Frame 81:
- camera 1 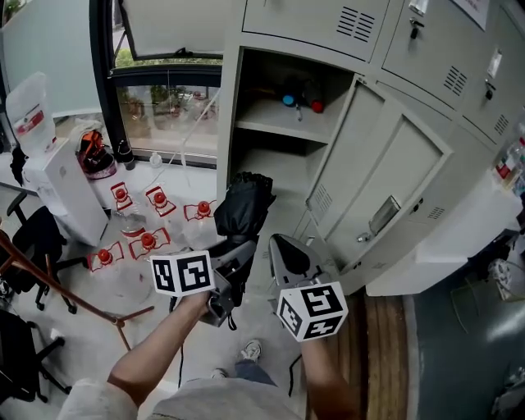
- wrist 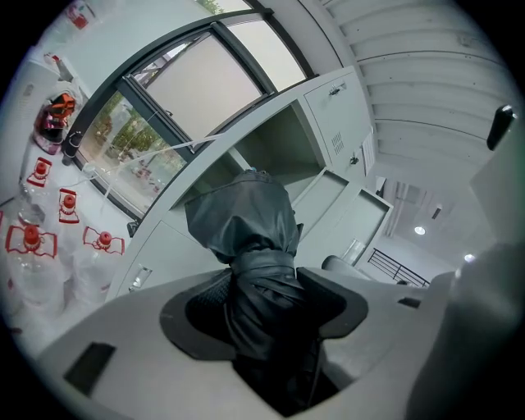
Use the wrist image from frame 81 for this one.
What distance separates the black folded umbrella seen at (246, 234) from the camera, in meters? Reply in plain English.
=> Approximately 0.101 m.
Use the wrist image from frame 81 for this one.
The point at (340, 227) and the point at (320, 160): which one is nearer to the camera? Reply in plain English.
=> The point at (340, 227) is nearer.
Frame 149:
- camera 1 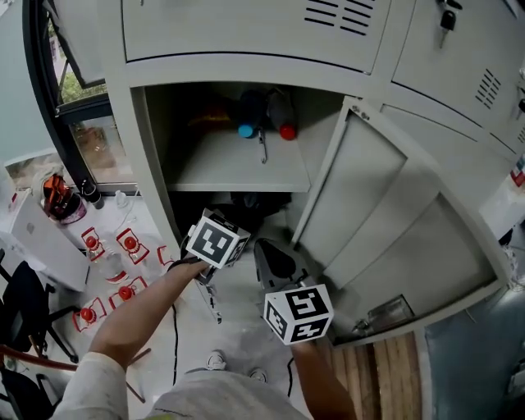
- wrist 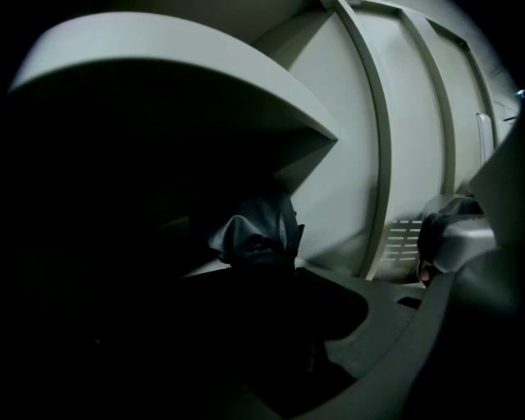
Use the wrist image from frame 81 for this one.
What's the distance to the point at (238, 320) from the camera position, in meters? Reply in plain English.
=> Somewhere near 0.074 m.
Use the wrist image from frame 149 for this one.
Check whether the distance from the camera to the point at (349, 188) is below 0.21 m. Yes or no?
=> yes
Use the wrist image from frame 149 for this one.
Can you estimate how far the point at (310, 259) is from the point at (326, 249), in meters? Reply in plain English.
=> Straight line: 0.040 m.
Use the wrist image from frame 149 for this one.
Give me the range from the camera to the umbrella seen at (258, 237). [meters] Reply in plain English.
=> It's roughly 0.105 m from the lens.
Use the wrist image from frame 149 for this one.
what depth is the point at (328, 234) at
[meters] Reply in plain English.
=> Estimated at 0.167 m.
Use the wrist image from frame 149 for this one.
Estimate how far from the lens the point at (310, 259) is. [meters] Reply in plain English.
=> Roughly 0.202 m.
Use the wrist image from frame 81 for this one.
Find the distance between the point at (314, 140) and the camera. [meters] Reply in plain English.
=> Depth: 0.347 m.
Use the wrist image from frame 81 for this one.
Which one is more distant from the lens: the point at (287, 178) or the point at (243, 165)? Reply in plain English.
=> That would be the point at (287, 178).
